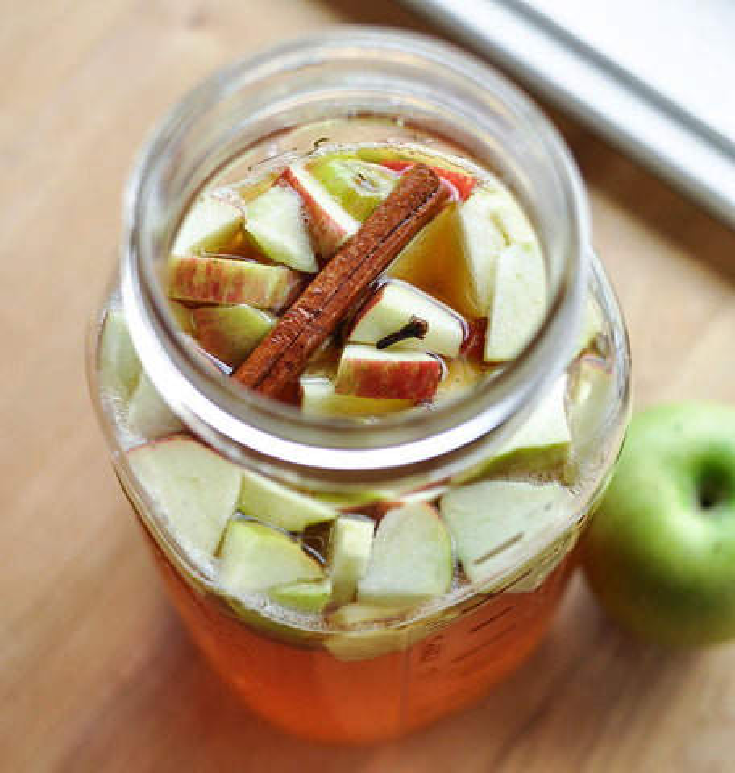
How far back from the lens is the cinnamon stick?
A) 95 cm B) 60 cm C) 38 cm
C
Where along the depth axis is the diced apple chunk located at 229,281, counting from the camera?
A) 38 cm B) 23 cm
A
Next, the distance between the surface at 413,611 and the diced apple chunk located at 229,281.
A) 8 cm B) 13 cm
A
